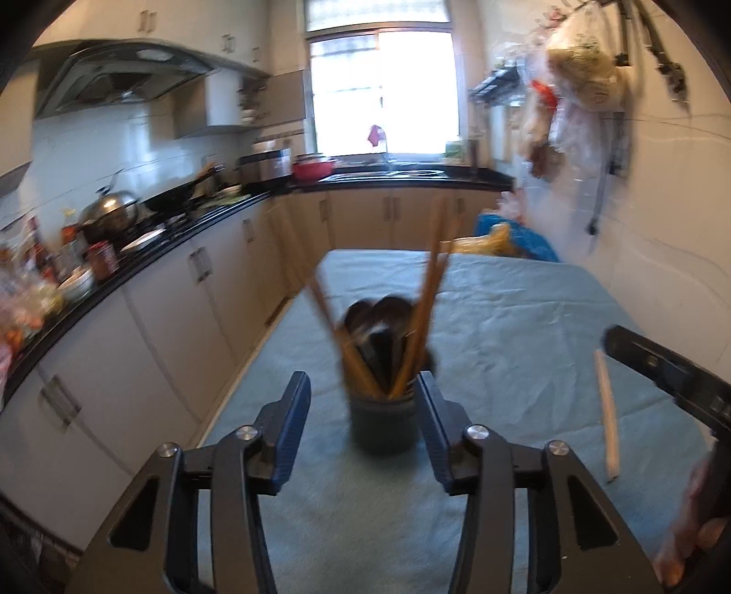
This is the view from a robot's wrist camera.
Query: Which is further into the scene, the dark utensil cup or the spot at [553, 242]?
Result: spot at [553, 242]
